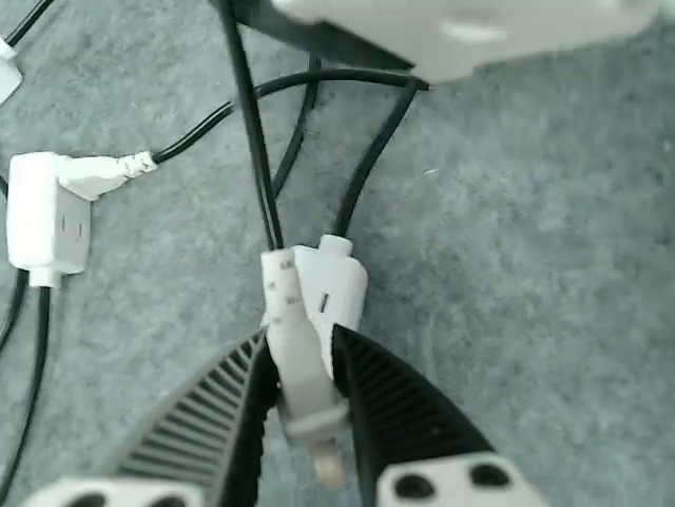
Depth estimate for the surface at x=534, y=290, please.
A) 0.103 meters
B) 0.423 meters
C) 0.165 meters
D) 0.264 meters
-> C
The surface at x=135, y=214 or the white plug at x=299, y=375: which one is nearer the camera?
A) the white plug at x=299, y=375
B) the surface at x=135, y=214
-> A
If I'm looking through this camera, how far away is the surface at x=153, y=175?
A) 0.217 meters
B) 0.120 meters
C) 0.067 meters
D) 0.037 meters
-> A
Guess how far the grey counter at x=527, y=264 is from the lens.
A) 0.167 meters
B) 0.054 meters
C) 0.095 meters
-> A
